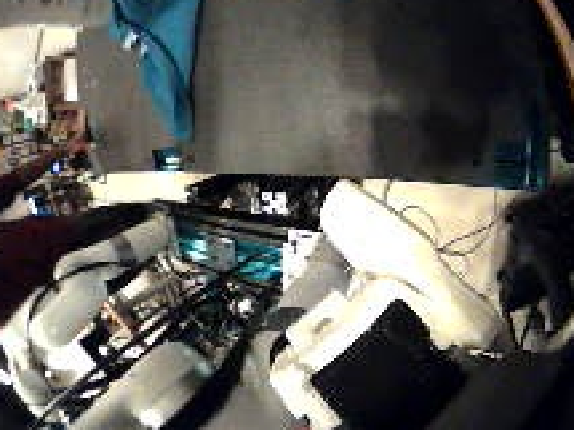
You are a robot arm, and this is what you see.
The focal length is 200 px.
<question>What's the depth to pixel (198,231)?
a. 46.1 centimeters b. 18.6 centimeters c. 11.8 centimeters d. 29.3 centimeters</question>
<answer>a. 46.1 centimeters</answer>
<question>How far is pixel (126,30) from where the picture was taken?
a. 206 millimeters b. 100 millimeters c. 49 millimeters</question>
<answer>a. 206 millimeters</answer>
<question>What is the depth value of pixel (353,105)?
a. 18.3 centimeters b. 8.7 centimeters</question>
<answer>a. 18.3 centimeters</answer>
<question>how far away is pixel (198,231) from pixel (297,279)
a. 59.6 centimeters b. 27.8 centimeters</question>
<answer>b. 27.8 centimeters</answer>
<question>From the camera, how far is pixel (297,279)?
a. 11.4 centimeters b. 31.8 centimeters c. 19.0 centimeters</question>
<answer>b. 31.8 centimeters</answer>
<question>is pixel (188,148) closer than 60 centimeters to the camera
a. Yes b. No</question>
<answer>a. Yes</answer>
